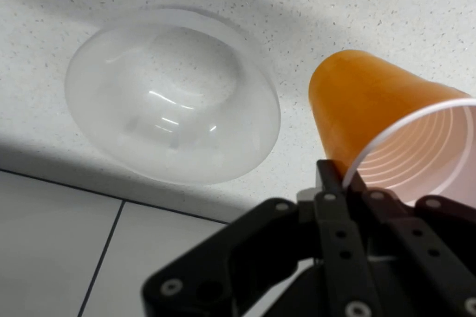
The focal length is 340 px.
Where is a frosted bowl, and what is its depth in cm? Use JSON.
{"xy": [172, 103], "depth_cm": 41.3}
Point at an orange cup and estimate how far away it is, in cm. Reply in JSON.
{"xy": [363, 103], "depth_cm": 16.5}
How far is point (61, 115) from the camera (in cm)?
44.8
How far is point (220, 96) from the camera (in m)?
0.410
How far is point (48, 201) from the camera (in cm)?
51.7
